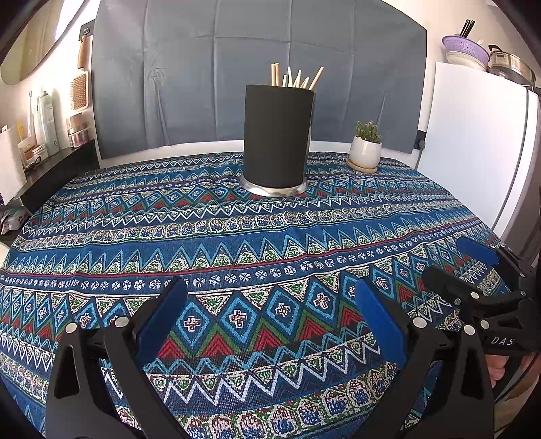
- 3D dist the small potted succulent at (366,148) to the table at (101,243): 20.8 inches
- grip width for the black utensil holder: 3.8 inches
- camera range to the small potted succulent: 16.8 inches
